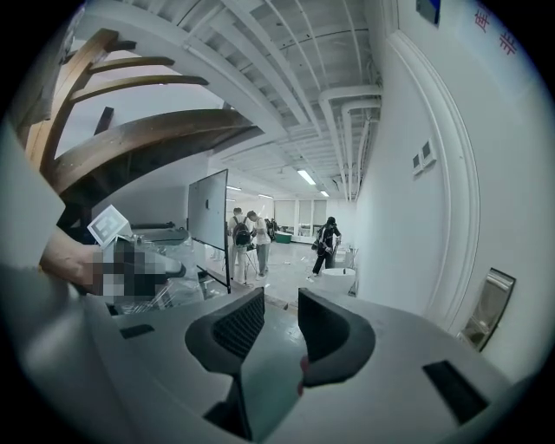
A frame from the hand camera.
Out of the spot at x=229, y=140 and the spot at x=318, y=208, which is closer in?
Options: the spot at x=229, y=140 | the spot at x=318, y=208
the spot at x=229, y=140
Which of the spot at x=300, y=238 and the spot at x=178, y=290 is at the front, depth-wise?
Options: the spot at x=300, y=238 | the spot at x=178, y=290
the spot at x=178, y=290
In terms of distance from the camera, does the spot at x=336, y=284 exceed the spot at x=190, y=257?
Options: No | Yes
Yes
distance from camera to the spot at x=230, y=192?
Options: 2.22m | 4.31m
4.31m
How far apart are the spot at x=336, y=284 and the spot at x=190, y=257 in real space, point to point?
Options: 0.30m | 0.60m | 2.43m | 1.20m
2.43m
